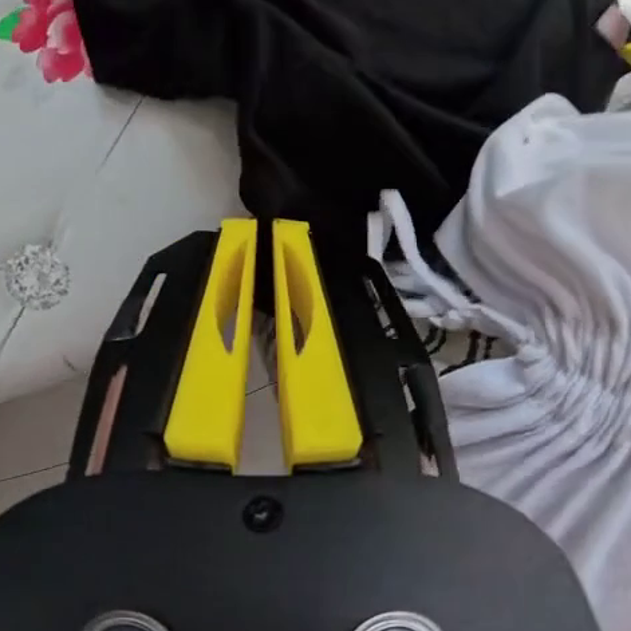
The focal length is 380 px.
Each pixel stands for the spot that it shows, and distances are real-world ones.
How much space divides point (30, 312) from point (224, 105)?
0.549 ft

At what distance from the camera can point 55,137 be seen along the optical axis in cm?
15.6

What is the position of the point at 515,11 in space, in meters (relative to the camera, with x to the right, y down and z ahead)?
(0.183, -0.241, 0.226)

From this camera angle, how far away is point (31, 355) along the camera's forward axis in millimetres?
190

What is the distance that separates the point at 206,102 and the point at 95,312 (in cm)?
13.8

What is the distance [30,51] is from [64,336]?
170mm

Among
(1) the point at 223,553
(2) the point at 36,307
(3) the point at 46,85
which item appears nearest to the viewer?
(1) the point at 223,553

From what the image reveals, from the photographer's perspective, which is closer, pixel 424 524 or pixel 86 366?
pixel 424 524

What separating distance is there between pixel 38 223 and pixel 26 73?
8.8cm

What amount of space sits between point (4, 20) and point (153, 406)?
236 mm

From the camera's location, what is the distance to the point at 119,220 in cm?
18.3

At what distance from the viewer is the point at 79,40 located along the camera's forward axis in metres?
0.143

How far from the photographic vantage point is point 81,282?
18.5cm

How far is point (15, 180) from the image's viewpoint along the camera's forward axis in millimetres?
154

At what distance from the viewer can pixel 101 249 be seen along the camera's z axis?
18.4 cm

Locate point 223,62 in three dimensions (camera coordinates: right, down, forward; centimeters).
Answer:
(-4.7, -13.2, 16.3)

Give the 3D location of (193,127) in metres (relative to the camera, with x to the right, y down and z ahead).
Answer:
(-0.067, -0.102, 0.182)

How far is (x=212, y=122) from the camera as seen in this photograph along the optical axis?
7.30 inches

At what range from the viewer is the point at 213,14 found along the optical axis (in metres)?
0.149

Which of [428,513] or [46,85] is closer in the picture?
[428,513]

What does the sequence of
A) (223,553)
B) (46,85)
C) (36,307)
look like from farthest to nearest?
(36,307) > (46,85) > (223,553)

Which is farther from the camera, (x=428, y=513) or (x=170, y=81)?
(x=170, y=81)

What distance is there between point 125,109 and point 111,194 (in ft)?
0.160
